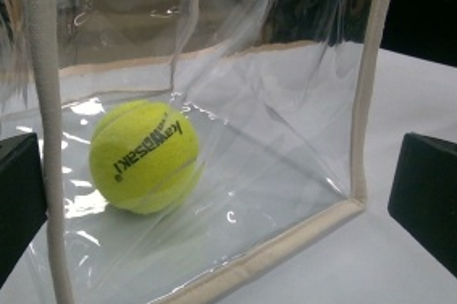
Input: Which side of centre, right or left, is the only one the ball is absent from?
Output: Right.
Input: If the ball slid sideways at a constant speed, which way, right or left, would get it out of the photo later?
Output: Right.
